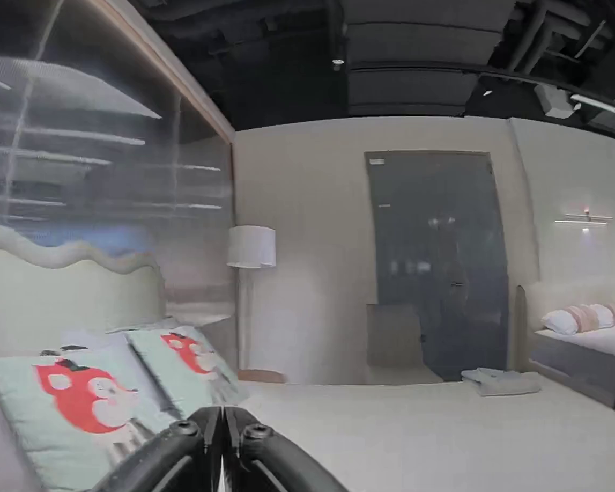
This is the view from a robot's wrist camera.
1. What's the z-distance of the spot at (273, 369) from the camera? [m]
2.834 metres.
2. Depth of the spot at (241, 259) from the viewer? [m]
Maybe 2.247 metres.
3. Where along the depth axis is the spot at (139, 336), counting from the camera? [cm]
87.5 centimetres.
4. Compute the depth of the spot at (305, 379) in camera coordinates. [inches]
Roughly 110.6 inches.
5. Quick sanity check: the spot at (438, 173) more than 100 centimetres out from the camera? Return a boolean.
true
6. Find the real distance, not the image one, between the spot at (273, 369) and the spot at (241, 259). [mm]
Looks like 1276 millimetres.
